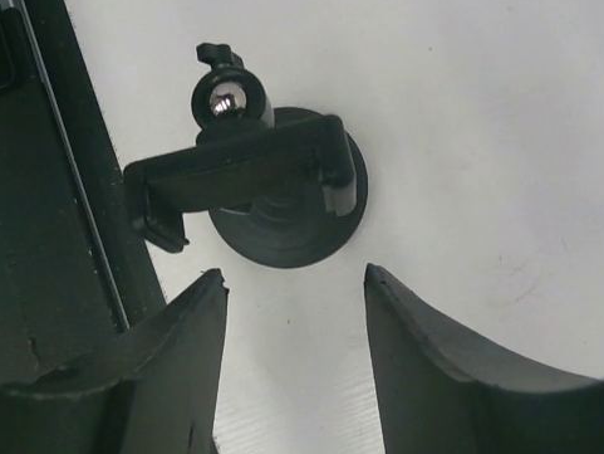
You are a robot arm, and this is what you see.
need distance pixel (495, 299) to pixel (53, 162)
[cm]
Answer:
I get 32.9 centimetres.
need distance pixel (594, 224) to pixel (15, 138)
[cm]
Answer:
I get 41.8 centimetres.
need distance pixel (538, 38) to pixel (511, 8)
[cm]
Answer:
I get 2.9 centimetres.
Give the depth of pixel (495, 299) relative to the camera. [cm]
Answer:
32.8 centimetres.
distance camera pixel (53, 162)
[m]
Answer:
I'd say 0.359 metres.
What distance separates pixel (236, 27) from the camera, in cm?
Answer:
Roughly 36.3 centimetres from the viewpoint.
